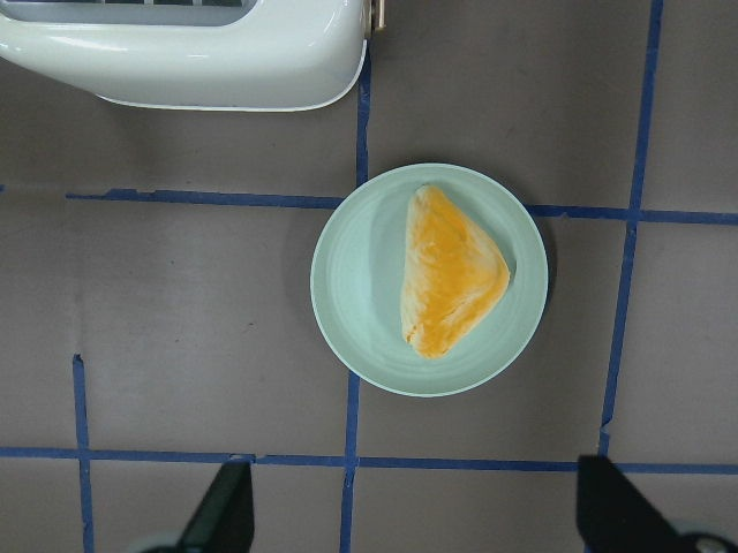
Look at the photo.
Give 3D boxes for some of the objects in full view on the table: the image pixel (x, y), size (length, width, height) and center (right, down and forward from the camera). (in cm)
1. light green plate: [356, 269], [19.6, 19.5, 2.1], [5.1, 0.6, 46.2] cm

